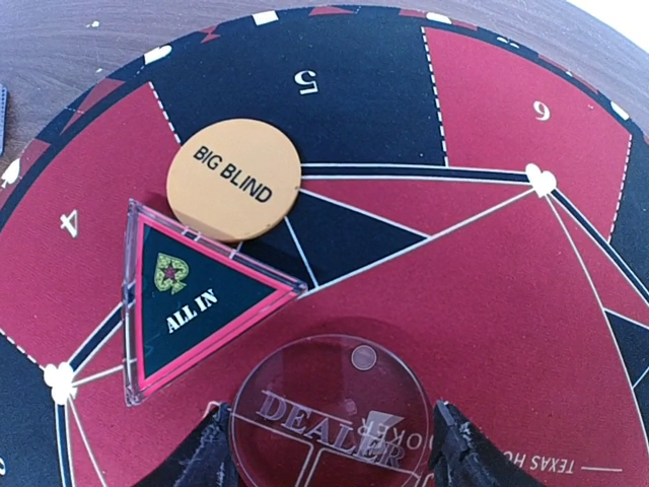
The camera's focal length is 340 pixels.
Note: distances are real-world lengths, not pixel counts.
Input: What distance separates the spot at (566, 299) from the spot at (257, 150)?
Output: 132 mm
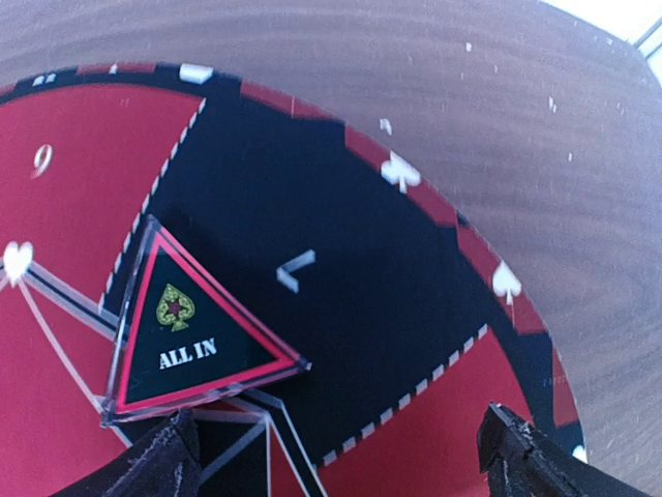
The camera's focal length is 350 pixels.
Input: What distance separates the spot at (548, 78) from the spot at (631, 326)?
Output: 154 mm
